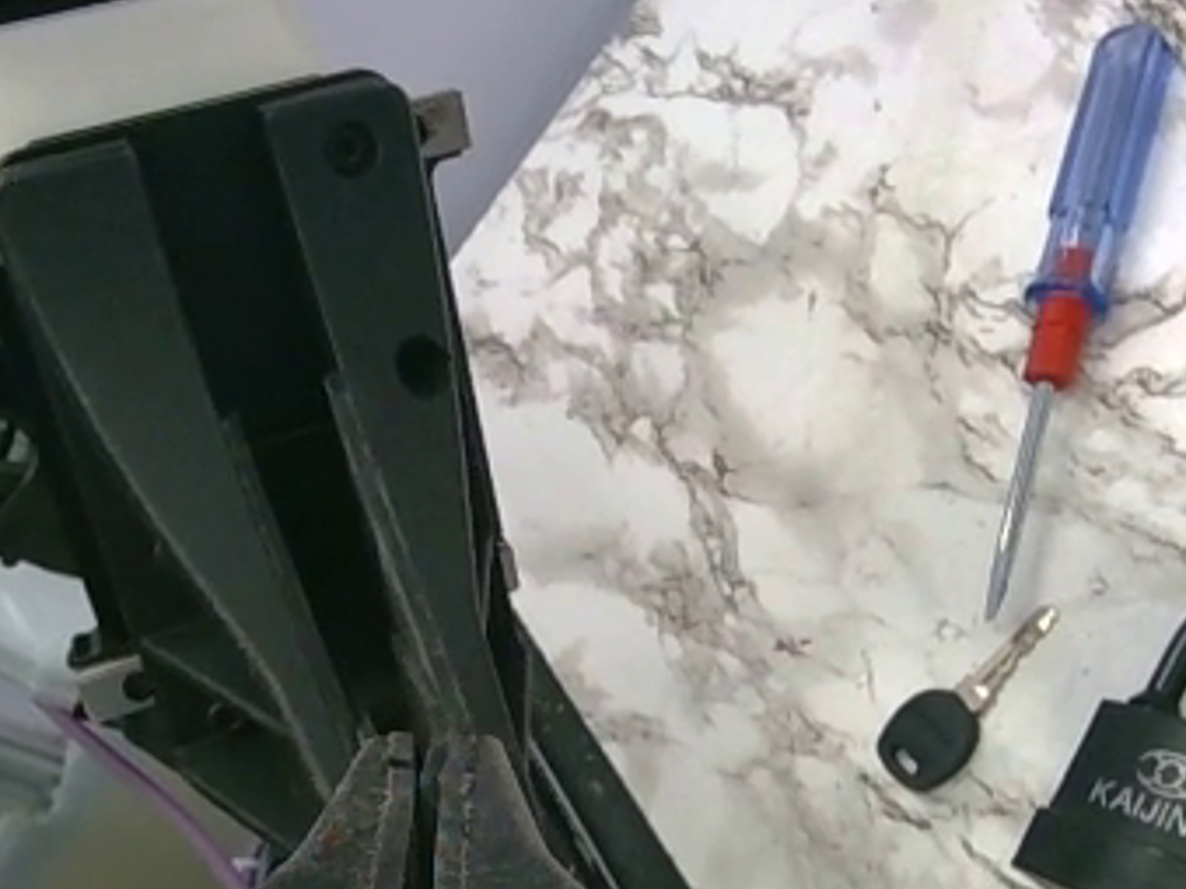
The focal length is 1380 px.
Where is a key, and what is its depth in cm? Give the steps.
Position in the image: (928, 736)
Edges: (893, 775), (1054, 614)
Size in pixels = √((1054 − 893)² + (775 − 614)²) = 228 px
Actual size ≈ 6.3 cm
Depth = focal length × actual size / size in pixels = 1380 × 6.3 / 228 = 38.1 cm
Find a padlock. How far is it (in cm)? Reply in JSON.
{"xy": [1177, 824], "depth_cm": 30.0}
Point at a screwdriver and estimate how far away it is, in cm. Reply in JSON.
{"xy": [1131, 68], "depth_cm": 40.8}
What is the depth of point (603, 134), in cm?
66.0
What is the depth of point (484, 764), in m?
0.129
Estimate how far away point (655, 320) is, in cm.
57.1
